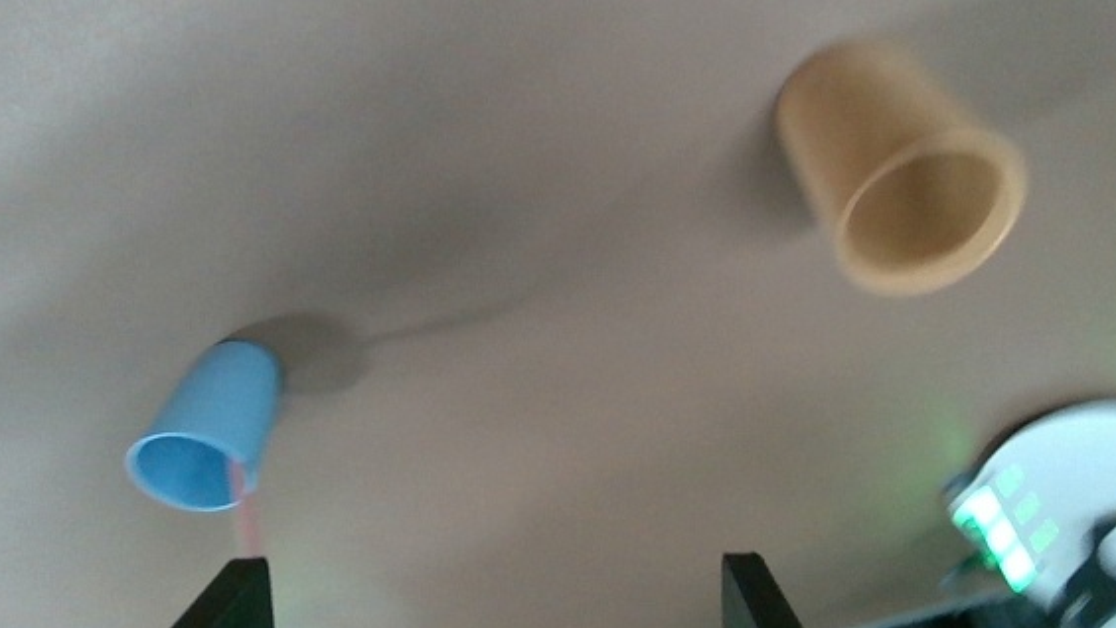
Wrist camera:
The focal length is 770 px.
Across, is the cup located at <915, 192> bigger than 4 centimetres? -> yep
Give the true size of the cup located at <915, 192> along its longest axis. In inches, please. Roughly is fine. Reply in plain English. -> The maximum extent of the cup located at <915, 192> is roughly 6 inches.
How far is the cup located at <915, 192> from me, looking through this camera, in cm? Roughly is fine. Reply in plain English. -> Along the camera's viewing axis, the cup located at <915, 192> is 40 centimetres out.
